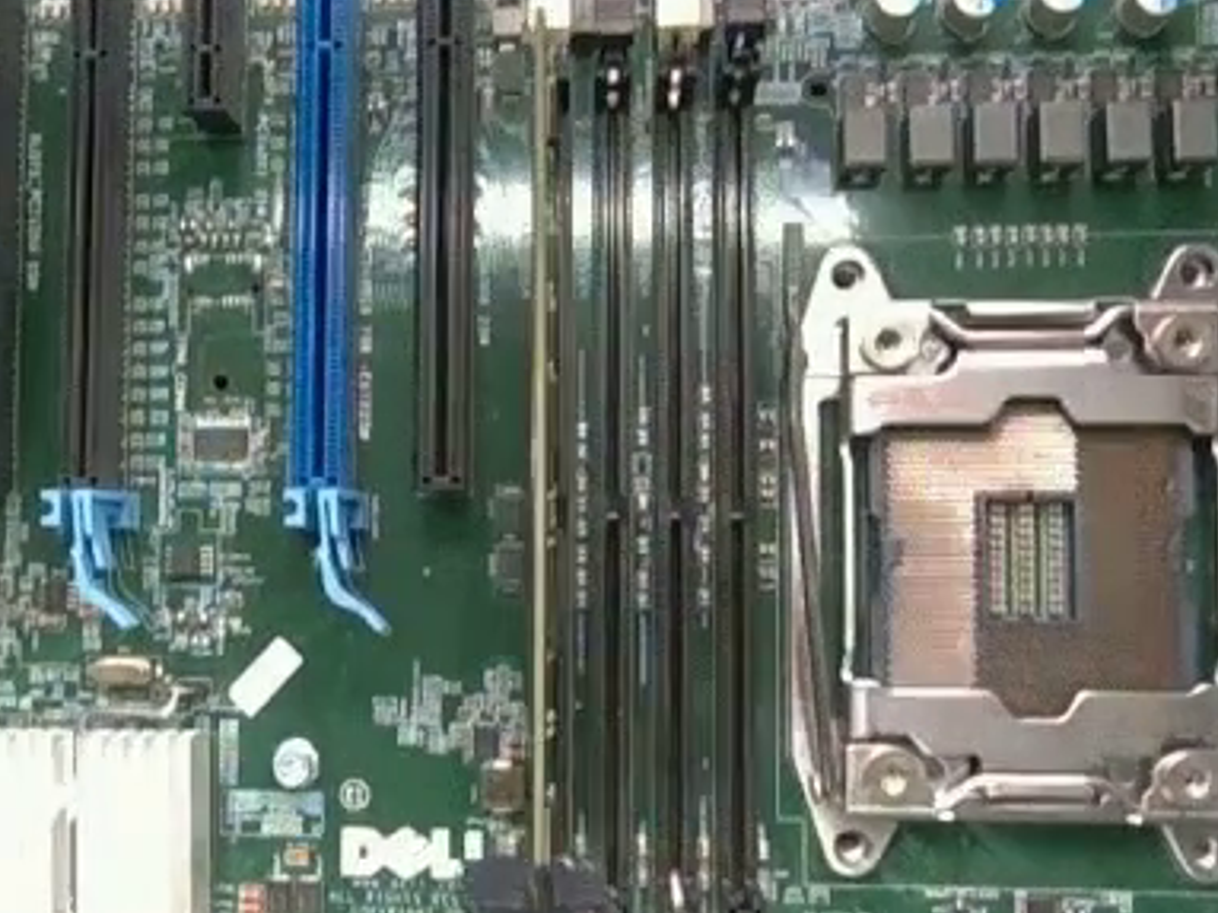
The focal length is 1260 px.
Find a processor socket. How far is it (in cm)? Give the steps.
Location: (1028, 551)
Edges: (1031, 305), (1036, 820)
Apparent size = √((1036 - 1031)² + (820 - 305)²) = 515 px
Actual size ≈ 8.3 cm
Distance from the camera = focal length · actual size / apparent size = 1260 · 8.3 / 515 = 20.3 cm
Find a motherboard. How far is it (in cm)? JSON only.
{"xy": [653, 383], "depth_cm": 21.0}
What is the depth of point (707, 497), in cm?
20.8
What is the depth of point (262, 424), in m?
0.22
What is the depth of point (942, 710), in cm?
19.9
